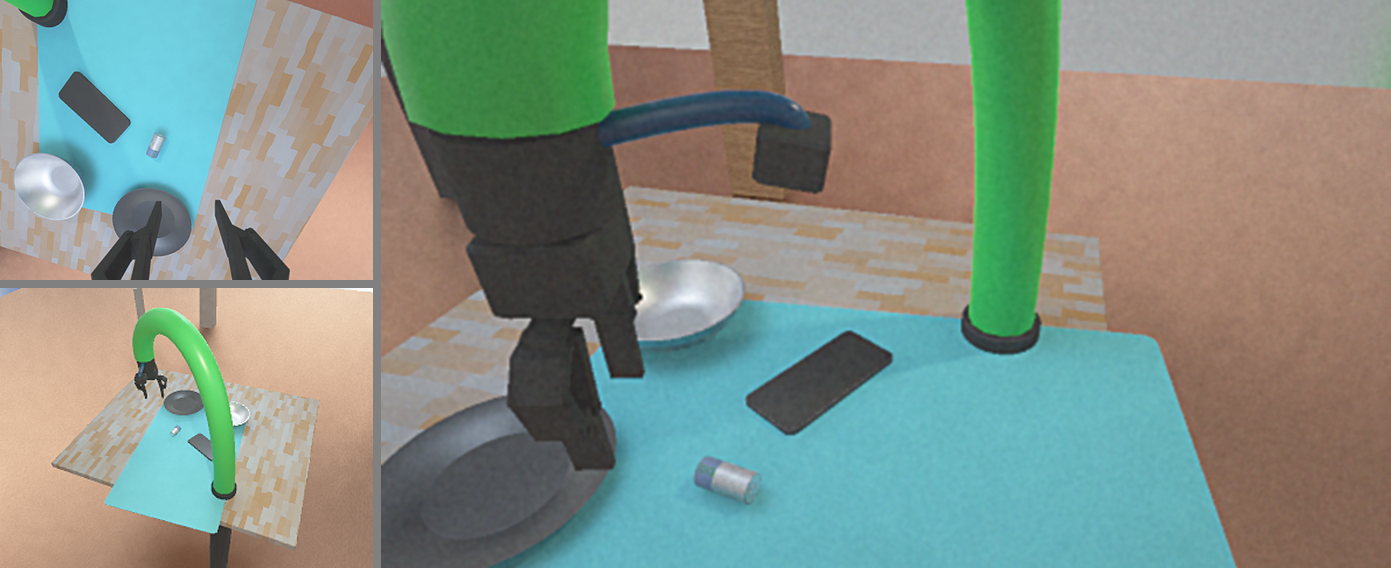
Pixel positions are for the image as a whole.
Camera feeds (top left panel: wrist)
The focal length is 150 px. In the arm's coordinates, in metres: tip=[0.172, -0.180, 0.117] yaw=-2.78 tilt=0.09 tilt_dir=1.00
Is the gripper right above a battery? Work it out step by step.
Battery: at (155, 145)
Where the gripper would land: (192, 158)
Gap right in the picture ≈ -0.074 m
Gap up in the picture ≈ 0.037 m
Picture right, in the arm's axes = (cos(yaw), sin(yaw)) = (cos(-2.78), sin(-2.78)) = (-0.935, -0.354)
Picture up, in the arm's axes = (-sin(yaw), cos(yaw)) = (0.354, -0.935)
Move = gap right × picture right + gap up × picture up = -0.074 × (-0.935, -0.354) + 0.037 × (0.354, -0.935) = (0.082, -0.008) m
New position = tip + move = (0.172, -0.180) + (0.082, -0.008) = (0.254, -0.188) m
Distance to move = √(0.082² + (-0.008)²) = 0.082 m
Lined up (within 0.02 m)? 0.082 ≥ 0.02, so no
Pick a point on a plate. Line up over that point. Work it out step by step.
Plate: at (139, 213)
Where the gripper would land: (192, 158)
Gap right in the picture ≈ -0.132 m
Gap up in the picture ≈ -0.145 m
Picture right, in the arm's axes = (cos(yaw), sin(yaw)) = (cos(-2.78), sin(-2.78)) = (-0.935, -0.354)
Picture up, in the arm's axes = (-sin(yaw), cos(yaw)) = (0.354, -0.935)
Move = gap right × picture right + gap up × picture up = -0.132 × (-0.935, -0.354) + (-0.145) × (0.354, -0.935) = (0.072, 0.182) m
New position = tip + move = (0.172, -0.180) + (0.072, 0.182) = (0.244, 0.002) m
Distance to move = √(0.072² + 0.182²) = 0.196 m
Lined up already (within 0.02 m)? 0.196 ≥ 0.02, so no
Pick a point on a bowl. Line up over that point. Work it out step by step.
Bowl: at (49, 185)
Where the gripper would land: (192, 158)
Gap right in the picture ≈ -0.354 m
Gap up in the picture ≈ -0.074 m
Picture right, in the arm's axes = (cos(yaw), sin(yaw)) = (cos(-2.78), sin(-2.78)) = (-0.935, -0.354)
Picture up, in the arm's axes = (-sin(yaw), cos(yaw)) = (0.354, -0.935)
Move = gap right × picture right + gap up × picture up = -0.354 × (-0.935, -0.354) + (-0.074) × (0.354, -0.935) = (0.305, 0.195) m
New position = tip + move = (0.172, -0.180) + (0.305, 0.195) = (0.477, 0.015) m
Distance to move = √(0.305² + 0.195²) = 0.362 m
Lined up already (within 0.02 m)? 0.362 ≥ 0.02, so no
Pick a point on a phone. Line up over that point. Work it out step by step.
Phone: at (94, 107)
Where the gripper would land: (192, 158)
Gap right in the picture ≈ -0.208 m
Gap up in the picture ≈ 0.115 m
Picture right, in the arm's axes = (cos(yaw), sin(yaw)) = (cos(-2.78), sin(-2.78)) = (-0.935, -0.354)
Picture up, in the arm's axes = (-sin(yaw), cos(yaw)) = (0.354, -0.935)
Move = gap right × picture right + gap up × picture up = -0.208 × (-0.935, -0.354) + 0.115 × (0.354, -0.935) = (0.235, -0.034) m
New position = tip + move = (0.172, -0.180) + (0.235, -0.034) = (0.407, -0.214) m
Distance to move = √(0.235² + (-0.034)²) = 0.237 m
Lined up already (within 0.02 m)? 0.237 ≥ 0.02, so no
